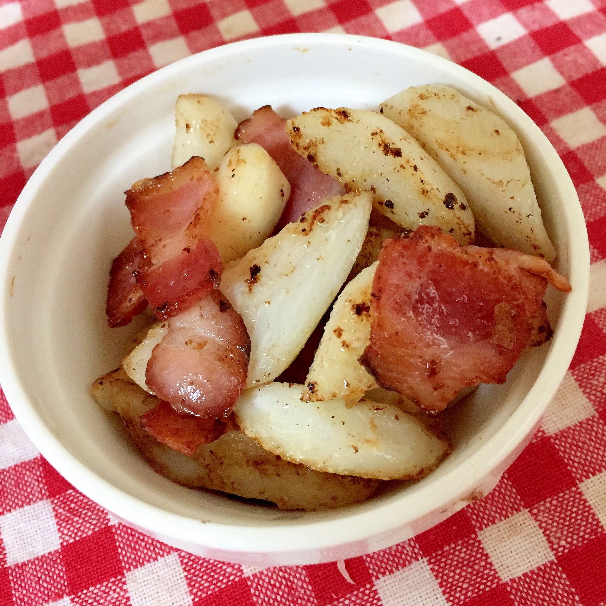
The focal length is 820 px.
The camera sees pixel [414, 434] at a depth of 152 mm.
The camera is separated from the crispy bacon piece at [451, 314] by 146 mm.
Pixel [278, 131] has a depth from the camera of 185 mm.
